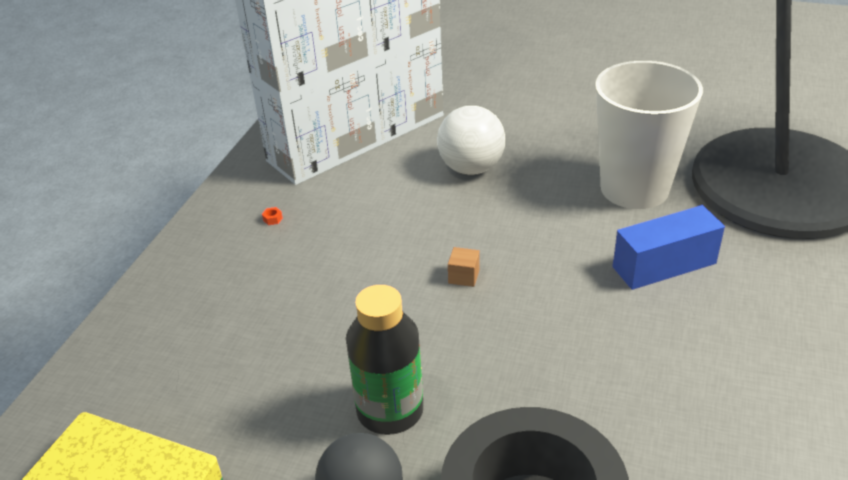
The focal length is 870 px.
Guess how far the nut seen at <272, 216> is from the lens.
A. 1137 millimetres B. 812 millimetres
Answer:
B.
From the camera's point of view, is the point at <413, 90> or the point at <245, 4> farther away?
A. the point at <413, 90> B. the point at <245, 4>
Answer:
A.
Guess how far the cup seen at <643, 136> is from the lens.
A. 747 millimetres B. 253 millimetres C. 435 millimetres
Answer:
A.
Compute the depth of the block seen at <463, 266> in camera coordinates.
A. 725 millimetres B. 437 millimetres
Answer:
A.
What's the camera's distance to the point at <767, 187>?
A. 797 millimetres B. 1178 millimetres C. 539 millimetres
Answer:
A.
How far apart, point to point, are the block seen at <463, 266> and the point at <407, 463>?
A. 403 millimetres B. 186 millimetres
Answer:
B.
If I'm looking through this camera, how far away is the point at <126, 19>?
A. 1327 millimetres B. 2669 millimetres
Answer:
B.
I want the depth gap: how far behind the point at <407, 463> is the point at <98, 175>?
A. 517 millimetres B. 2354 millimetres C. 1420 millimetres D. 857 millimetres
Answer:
C.
